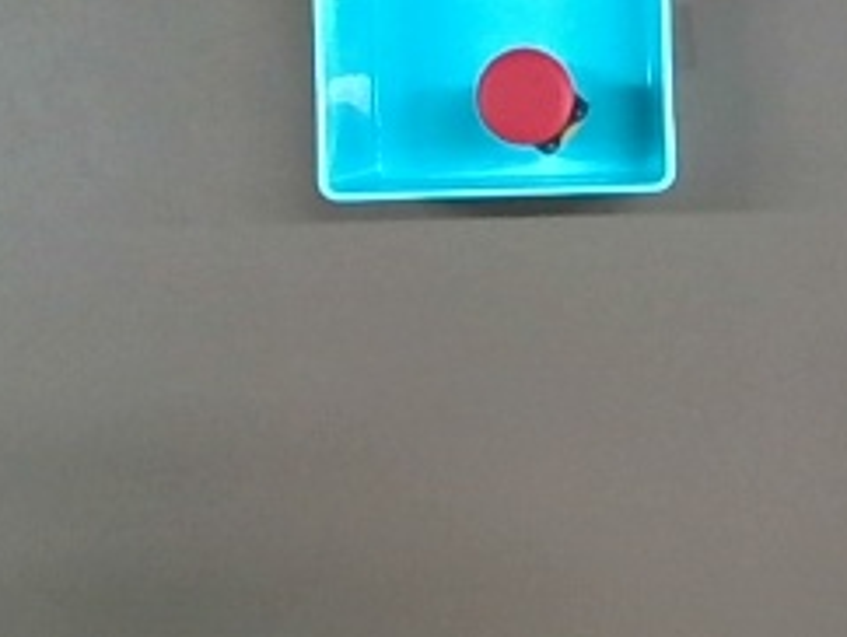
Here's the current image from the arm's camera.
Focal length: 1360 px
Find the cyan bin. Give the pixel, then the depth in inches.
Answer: column 393, row 71, 24 in
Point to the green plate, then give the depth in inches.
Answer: I can't answer that: there isn't a green plate in the photo.
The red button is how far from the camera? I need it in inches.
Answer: The photo places the red button at a depth of 21 in.
